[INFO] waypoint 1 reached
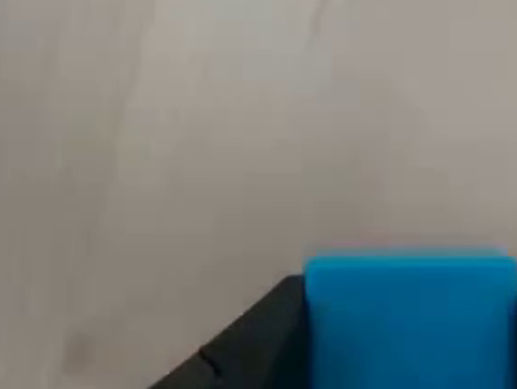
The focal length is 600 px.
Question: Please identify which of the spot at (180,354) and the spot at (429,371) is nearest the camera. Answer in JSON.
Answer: {"answer": "spot at (429,371)"}

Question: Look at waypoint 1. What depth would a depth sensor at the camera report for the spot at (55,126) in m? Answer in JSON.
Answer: {"answer_m": 0.144}

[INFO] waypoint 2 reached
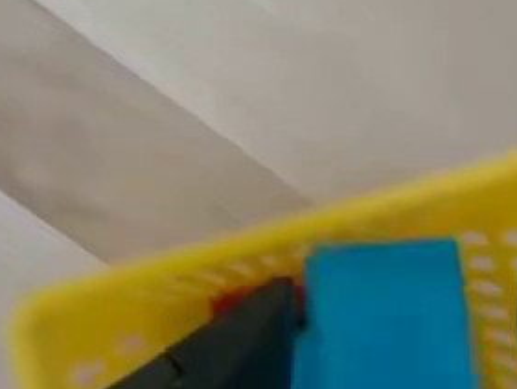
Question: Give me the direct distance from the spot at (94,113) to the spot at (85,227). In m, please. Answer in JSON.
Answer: {"answer_m": 0.032}

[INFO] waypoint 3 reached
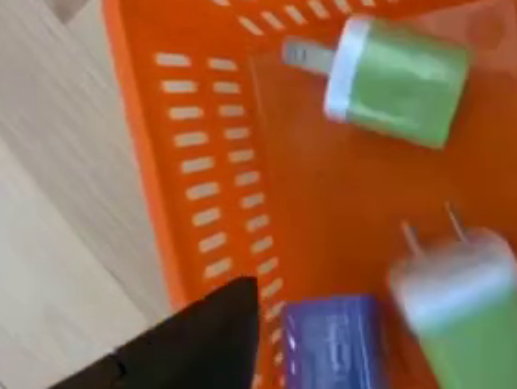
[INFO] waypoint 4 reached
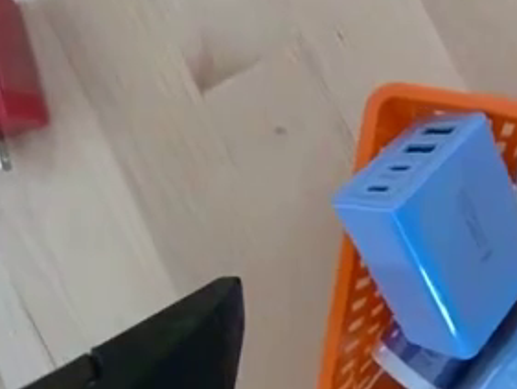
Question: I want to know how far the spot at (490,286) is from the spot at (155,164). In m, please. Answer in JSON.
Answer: {"answer_m": 0.149}

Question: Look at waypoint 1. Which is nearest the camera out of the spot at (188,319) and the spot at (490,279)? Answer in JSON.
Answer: {"answer": "spot at (490,279)"}

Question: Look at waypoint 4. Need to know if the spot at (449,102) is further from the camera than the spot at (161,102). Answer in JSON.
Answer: {"answer": false}

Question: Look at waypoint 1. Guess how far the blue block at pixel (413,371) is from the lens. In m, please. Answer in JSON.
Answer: {"answer_m": 0.092}

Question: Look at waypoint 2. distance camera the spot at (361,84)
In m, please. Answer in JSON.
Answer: {"answer_m": 0.175}

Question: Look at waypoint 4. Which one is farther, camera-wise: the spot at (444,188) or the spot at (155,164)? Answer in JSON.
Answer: {"answer": "spot at (155,164)"}

